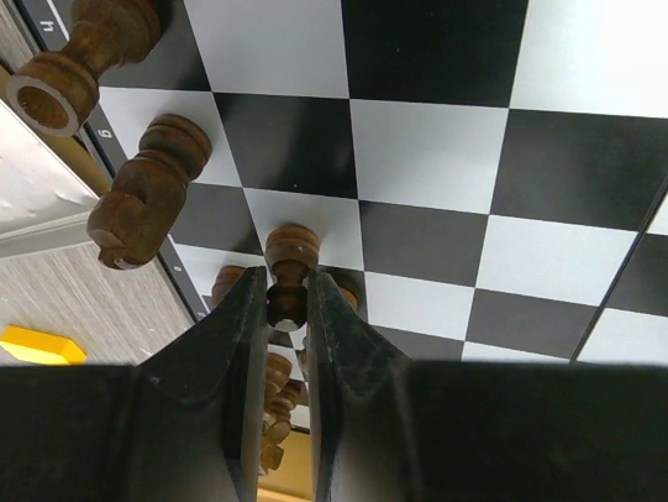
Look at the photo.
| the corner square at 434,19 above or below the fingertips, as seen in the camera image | above |
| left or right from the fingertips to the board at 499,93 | right |
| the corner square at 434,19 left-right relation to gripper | right |
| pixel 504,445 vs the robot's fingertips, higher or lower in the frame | lower |
